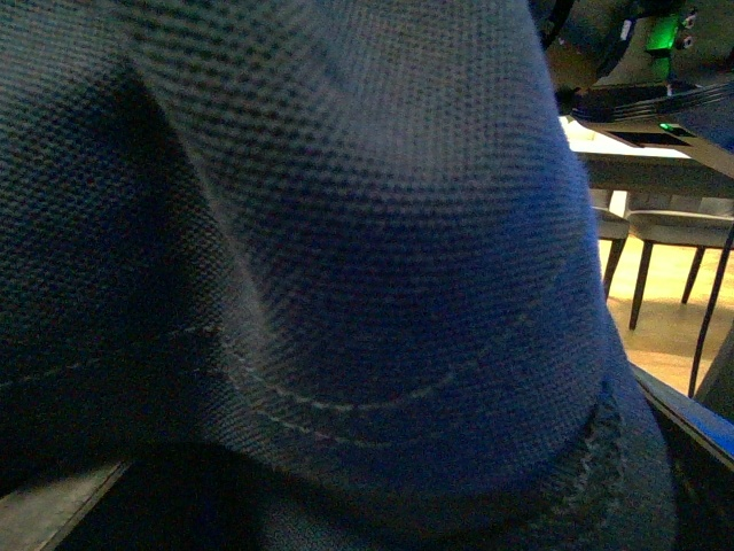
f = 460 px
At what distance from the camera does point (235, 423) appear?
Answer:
I'd estimate 6.5 cm.
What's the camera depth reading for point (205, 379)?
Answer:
6.6 cm, roughly.
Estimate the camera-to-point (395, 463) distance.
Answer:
Roughly 6.1 cm.
